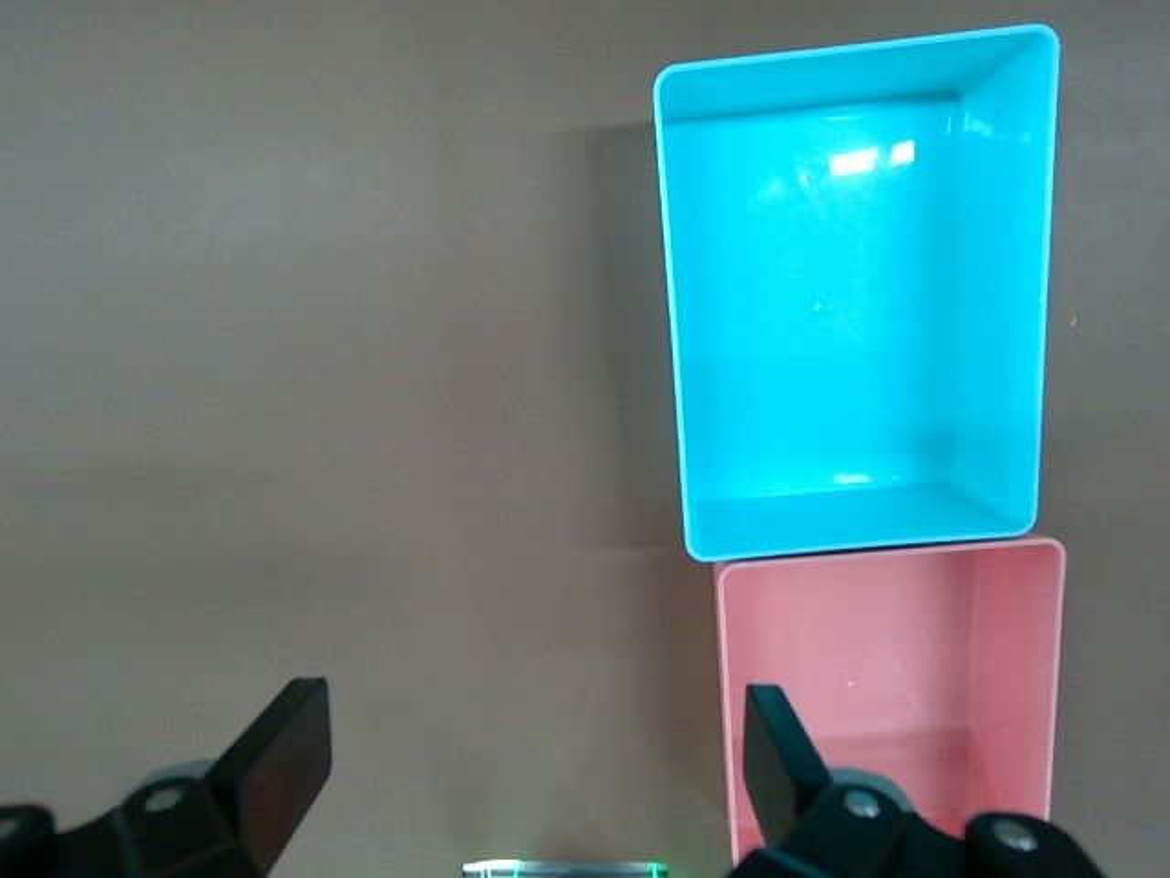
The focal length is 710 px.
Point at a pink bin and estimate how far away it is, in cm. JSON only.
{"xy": [911, 657], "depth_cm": 60.4}
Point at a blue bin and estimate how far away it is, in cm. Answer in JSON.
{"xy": [860, 191], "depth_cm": 52.7}
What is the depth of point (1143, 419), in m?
0.557
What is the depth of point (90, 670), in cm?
63.4
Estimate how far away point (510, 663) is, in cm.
62.0
